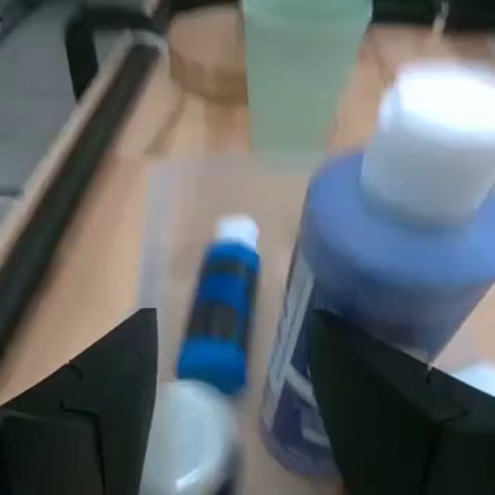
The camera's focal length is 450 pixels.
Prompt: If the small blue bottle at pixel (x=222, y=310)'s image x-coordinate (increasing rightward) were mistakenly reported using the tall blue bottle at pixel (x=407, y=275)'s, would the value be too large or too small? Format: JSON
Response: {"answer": "too large"}

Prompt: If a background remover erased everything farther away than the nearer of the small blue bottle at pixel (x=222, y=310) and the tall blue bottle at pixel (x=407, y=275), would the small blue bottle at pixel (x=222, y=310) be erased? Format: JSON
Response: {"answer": "yes"}

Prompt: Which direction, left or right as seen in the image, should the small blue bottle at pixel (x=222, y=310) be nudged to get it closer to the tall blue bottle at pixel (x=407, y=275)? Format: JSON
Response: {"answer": "right"}

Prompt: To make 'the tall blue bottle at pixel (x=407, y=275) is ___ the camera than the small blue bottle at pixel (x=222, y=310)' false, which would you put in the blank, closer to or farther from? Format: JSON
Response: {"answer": "farther from"}

